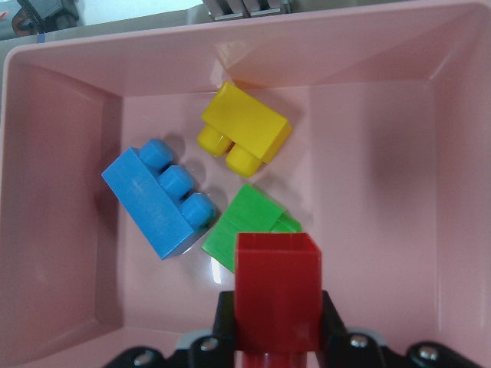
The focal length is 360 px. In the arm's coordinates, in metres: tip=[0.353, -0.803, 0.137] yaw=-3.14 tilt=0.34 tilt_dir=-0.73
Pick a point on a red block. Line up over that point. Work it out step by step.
Red block: at (278, 287)
Spot straight below the gripper: (305, 272)
Offset right in the image ≈ 0.008 m, ignoring height (the point only appears left of the landing spot because of the viewpoint)
Offset up in the image ≈ 0.016 m, ignoring height (the point only appears below the landing spot because of the viewpoint)
Image right, in the arm's axes = (cos(yaw), sin(yaw)) = (cos(-3.14), sin(-3.14)) = (-1.000, -0.002)
Image up, in the arm's axes = (-sin(yaw), cos(yaw)) = (0.002, -1.000)
Move = offset right * image right + offset up * image up = 0.008 * (-1.000, -0.002) + 0.016 * (0.002, -1.000) = (-0.008, -0.016) m
Target = tip + move = (0.353, -0.803) + (-0.008, -0.016) = (0.345, -0.819) m
Distance to move = sqrt((-0.008)^2 + (-0.016)^2) = 0.018 m
Lined up before the move (within 0.02 m)? 0.018 < 0.02, so yes
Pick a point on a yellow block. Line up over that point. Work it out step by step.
Yellow block: at (238, 119)
Spot straight below the gripper: (305, 272)
Offset right in the image ≈ -0.044 m
Offset up in the image ≈ 0.122 m
Image right, in the arm's axes = (cos(yaw), sin(yaw)) = (cos(-3.14), sin(-3.14)) = (-1.000, -0.002)
Image up, in the arm's axes = (-sin(yaw), cos(yaw)) = (0.002, -1.000)
Move = offset right * image right + offset up * image up = -0.044 * (-1.000, -0.002) + 0.122 * (0.002, -1.000) = (0.044, -0.122) m
Target = tip + move = (0.353, -0.803) + (0.044, -0.122) = (0.397, -0.925) m
Distance to move = sqrt(0.044^2 + (-0.122)^2) = 0.130 m
Lined up before the move (within 0.02 m)? 0.130 >= 0.02, so no
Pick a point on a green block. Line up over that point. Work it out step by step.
Green block: at (251, 212)
Spot straight below the gripper: (305, 272)
Offset right in the image ≈ -0.036 m
Offset up in the image ≈ 0.049 m
Image right, in the arm's axes = (cos(yaw), sin(yaw)) = (cos(-3.14), sin(-3.14)) = (-1.000, -0.002)
Image up, in the arm's axes = (-sin(yaw), cos(yaw)) = (0.002, -1.000)
Move = offset right * image right + offset up * image up = -0.036 * (-1.000, -0.002) + 0.049 * (0.002, -1.000) = (0.036, -0.049) m
Target = tip + move = (0.353, -0.803) + (0.036, -0.049) = (0.389, -0.852) m
Distance to move = sqrt(0.036^2 + (-0.049)^2) = 0.061 m
Lined up before the move (within 0.02 m)? 0.061 >= 0.02, so no
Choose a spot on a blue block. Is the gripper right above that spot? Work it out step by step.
Blue block: at (150, 188)
Spot straight below the gripper: (305, 272)
Offset right in the image ≈ -0.119 m
Offset up in the image ≈ 0.071 m
Image right, in the arm's axes = (cos(yaw), sin(yaw)) = (cos(-3.14), sin(-3.14)) = (-1.000, -0.002)
Image up, in the arm's axes = (-sin(yaw), cos(yaw)) = (0.002, -1.000)
Move = offset right * image right + offset up * image up = -0.119 * (-1.000, -0.002) + 0.071 * (0.002, -1.000) = (0.119, -0.071) m
Target = tip + move = (0.353, -0.803) + (0.119, -0.071) = (0.472, -0.874) m
Distance to move = sqrt(0.119^2 + (-0.071)^2) = 0.139 m
Lined up (within 0.02 m)? 0.139 >= 0.02, so no
